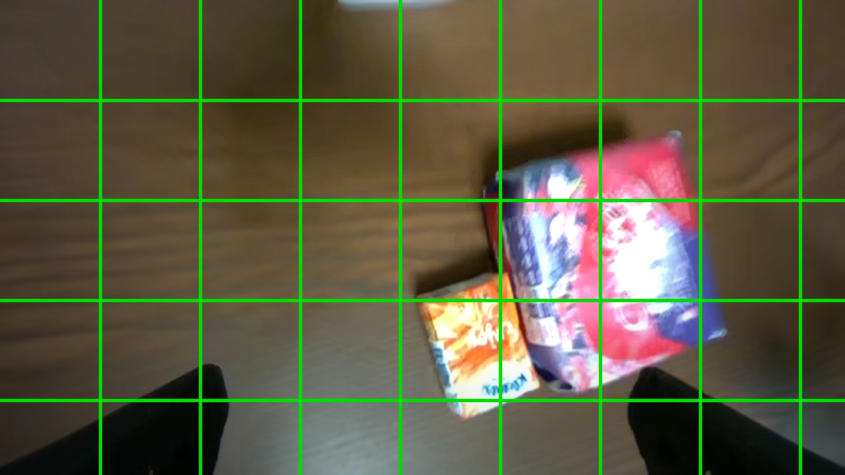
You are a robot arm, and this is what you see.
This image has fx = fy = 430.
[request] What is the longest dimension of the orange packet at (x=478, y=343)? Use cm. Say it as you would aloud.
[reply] seven centimetres
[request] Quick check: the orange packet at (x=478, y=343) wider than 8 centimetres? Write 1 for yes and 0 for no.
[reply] 0
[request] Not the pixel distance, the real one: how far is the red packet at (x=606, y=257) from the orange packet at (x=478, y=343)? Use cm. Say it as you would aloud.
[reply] nine centimetres
